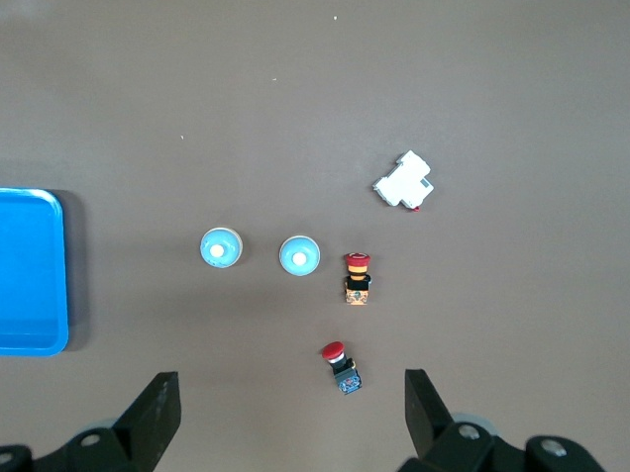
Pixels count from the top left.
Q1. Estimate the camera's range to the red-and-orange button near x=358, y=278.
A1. approximately 59.6 cm

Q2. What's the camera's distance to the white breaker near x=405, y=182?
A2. approximately 57.5 cm

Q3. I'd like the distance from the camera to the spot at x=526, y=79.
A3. approximately 58.2 cm

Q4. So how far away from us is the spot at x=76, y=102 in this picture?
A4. approximately 58.5 cm

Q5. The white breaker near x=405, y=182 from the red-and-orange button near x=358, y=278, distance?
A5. approximately 16.3 cm

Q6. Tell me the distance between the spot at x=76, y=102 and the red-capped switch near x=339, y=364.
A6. approximately 57.7 cm

